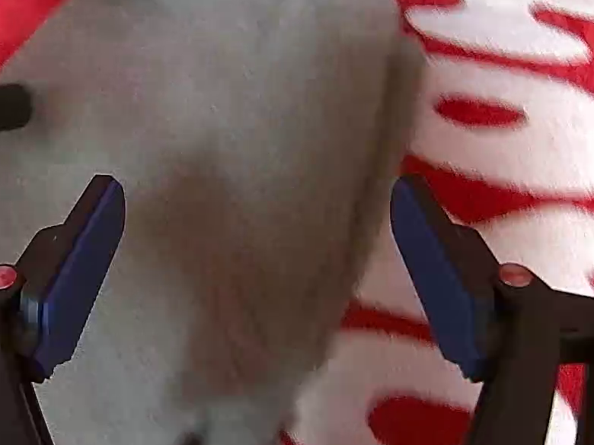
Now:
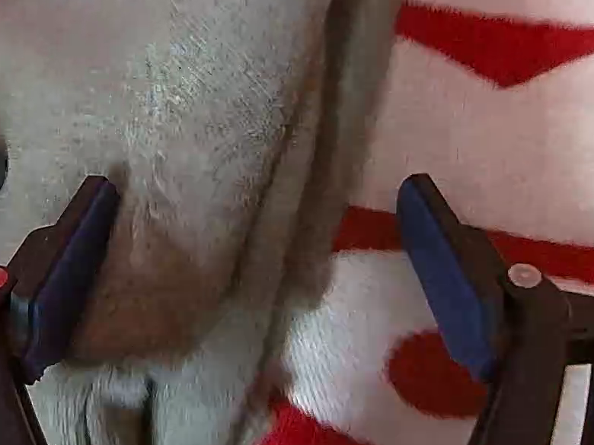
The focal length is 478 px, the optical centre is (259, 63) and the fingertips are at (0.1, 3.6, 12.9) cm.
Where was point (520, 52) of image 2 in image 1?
[483, 202]
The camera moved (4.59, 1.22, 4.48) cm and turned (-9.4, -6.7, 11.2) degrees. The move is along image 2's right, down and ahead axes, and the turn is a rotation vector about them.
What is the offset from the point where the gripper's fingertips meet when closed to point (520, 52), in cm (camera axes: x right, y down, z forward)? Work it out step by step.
Same point in image 1: (483, 202)
Lens distortion: too large to triangulate
Depth ≈ 12.9 cm
Right of the camera ≈ 7.9 cm
Down from the camera ≈ -0.4 cm
From the fingertips = (right, down, depth) − fingertips = (7.9, -0.4, 12.9) − (0.1, 3.6, 12.9) = (7.8, -4.0, 0.0) cm
Would the fingertips close on that exact spot? no
